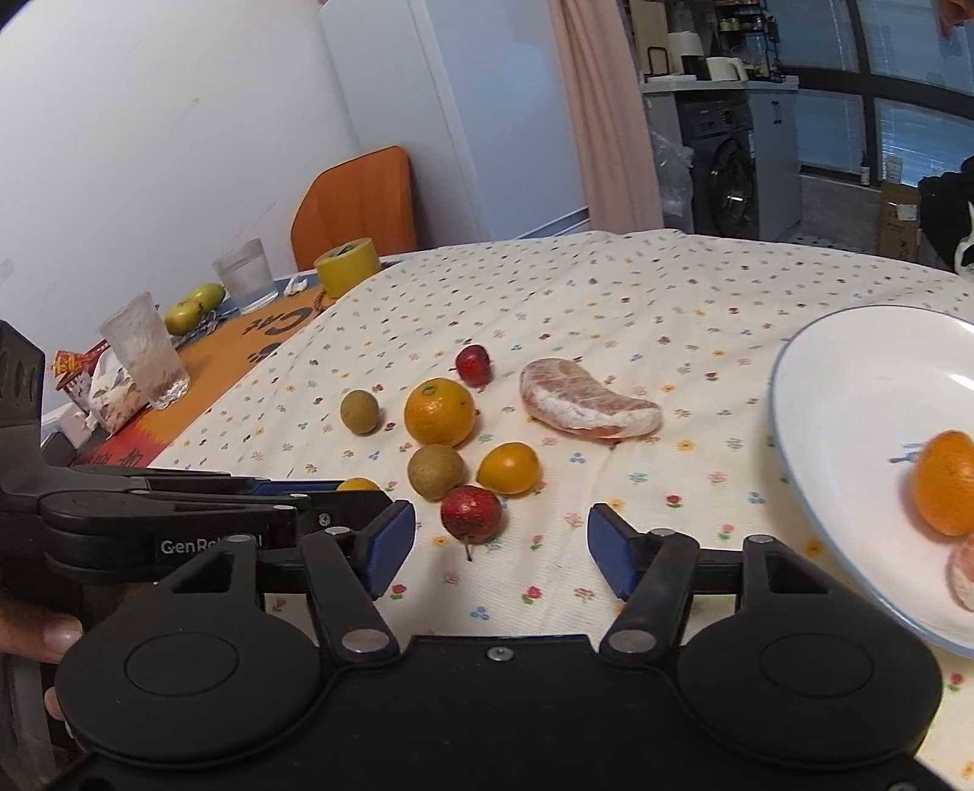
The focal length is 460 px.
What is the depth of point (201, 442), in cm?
32.1
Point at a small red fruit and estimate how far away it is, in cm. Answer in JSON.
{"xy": [472, 364], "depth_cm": 28.0}
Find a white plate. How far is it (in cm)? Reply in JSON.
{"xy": [867, 383], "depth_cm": 17.8}
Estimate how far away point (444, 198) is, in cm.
100.7
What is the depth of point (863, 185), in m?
1.62
